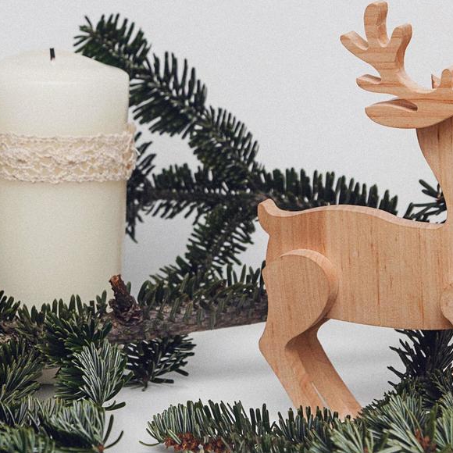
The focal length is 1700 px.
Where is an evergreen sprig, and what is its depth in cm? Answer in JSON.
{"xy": [326, 449], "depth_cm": 73.0}
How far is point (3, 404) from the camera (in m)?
0.770
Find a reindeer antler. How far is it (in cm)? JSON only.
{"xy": [407, 90], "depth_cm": 76.6}
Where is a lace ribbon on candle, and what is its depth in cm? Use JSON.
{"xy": [53, 156], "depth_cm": 85.2}
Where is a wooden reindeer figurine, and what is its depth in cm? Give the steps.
Position in the image: (413, 251)
Edge pixels: (355, 412), (410, 26)
Apparent span = √((410 − 355)² + (412 − 26)²) = 390 px
Real span ≈ 17.9 cm
Depth = focal length × real span ÷ apparent span = 1700 × 17.9 ÷ 390 = 78.0 cm
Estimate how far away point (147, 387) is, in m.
0.891
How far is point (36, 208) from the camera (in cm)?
86.2
